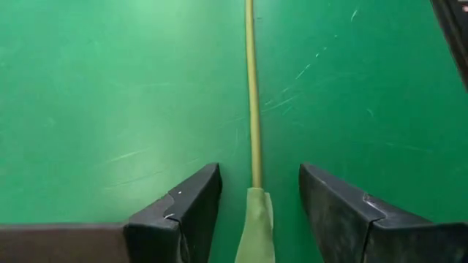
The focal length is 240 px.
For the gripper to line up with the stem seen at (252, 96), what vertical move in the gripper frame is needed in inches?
1.3 inches up
